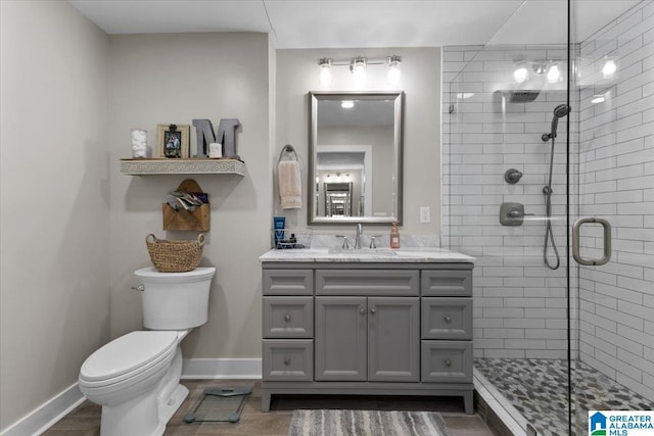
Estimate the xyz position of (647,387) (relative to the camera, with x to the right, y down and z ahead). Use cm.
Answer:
(141, 75, 152)

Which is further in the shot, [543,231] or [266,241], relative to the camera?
[266,241]

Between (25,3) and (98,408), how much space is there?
2254 mm

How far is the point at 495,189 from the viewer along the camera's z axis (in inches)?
82.5

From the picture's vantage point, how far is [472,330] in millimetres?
1960

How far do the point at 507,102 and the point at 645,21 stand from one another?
629 millimetres

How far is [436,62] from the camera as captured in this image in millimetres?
2555

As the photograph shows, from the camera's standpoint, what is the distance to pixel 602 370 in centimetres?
159

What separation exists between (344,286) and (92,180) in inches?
70.0

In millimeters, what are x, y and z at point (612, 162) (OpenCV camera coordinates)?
(1271, -246, 1529)

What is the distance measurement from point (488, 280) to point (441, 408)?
2.68 ft

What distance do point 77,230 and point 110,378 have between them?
3.41 feet

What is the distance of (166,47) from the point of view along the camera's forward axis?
2416 mm

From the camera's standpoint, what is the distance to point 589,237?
1.47 meters

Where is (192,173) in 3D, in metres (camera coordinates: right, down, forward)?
(-0.87, -0.29, 2.22)

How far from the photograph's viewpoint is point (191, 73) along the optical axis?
2418 millimetres

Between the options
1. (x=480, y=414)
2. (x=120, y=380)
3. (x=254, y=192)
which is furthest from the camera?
(x=254, y=192)

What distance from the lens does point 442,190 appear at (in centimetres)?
256

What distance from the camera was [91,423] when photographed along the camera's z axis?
1895 millimetres

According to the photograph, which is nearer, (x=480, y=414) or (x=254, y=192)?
(x=480, y=414)

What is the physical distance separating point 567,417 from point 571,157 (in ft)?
3.77

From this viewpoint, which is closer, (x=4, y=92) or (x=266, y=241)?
(x=4, y=92)

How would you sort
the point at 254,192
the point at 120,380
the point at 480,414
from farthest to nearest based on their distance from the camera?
the point at 254,192
the point at 480,414
the point at 120,380
